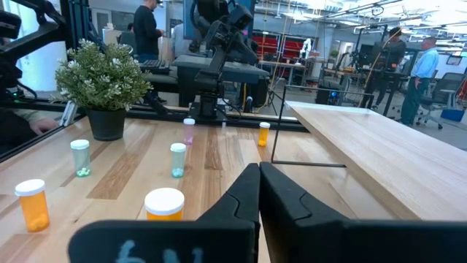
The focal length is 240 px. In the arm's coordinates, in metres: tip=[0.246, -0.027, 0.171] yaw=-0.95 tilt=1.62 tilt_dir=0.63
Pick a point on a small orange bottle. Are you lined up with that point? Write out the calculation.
Small orange bottle: at (30, 189)
Going straight down, the gripper lands: below the picture
Gap right in the picture ≈ -0.240 m
Gap up in the picture ≈ 0.139 m
Picture right, in the arm's axes = (cos(yaw), sin(yaw)) = (cos(-0.95), sin(-0.95)) = (0.582, -0.813)
Picture up, in the arm's axes = (-sin(yaw), cos(yaw)) = (0.813, 0.582)
Move = gap right × picture right + gap up × picture up = -0.240 × (0.582, -0.813) + 0.139 × (0.813, 0.582) = (-0.027, 0.276) m
Goal = tip + move = (0.246, -0.027) + (-0.027, 0.276) = (0.219, 0.249) m
Distance to move = √((-0.027)² + 0.276²) = 0.277 m
Lined up (within 0.02 m)? 0.277 ≥ 0.02, so no
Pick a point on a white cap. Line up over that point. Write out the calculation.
White cap: at (164, 200)
Going straight down, the gripper lands: below the picture
Gap right in the picture ≈ -0.082 m
Gap up in the picture ≈ 0.138 m
Picture right, in the arm's axes = (cos(yaw), sin(yaw)) = (cos(-0.95), sin(-0.95)) = (0.582, -0.813)
Picture up, in the arm's axes = (-sin(yaw), cos(yaw)) = (0.813, 0.582)
Move = gap right × picture right + gap up × picture up = -0.082 × (0.582, -0.813) + 0.138 × (0.813, 0.582) = (0.064, 0.147) m
Goal = tip + move = (0.246, -0.027) + (0.064, 0.147) = (0.310, 0.120) m
Distance to move = √(0.064² + 0.147²) = 0.160 m
Lined up already (within 0.02 m)? 0.160 ≥ 0.02, so no
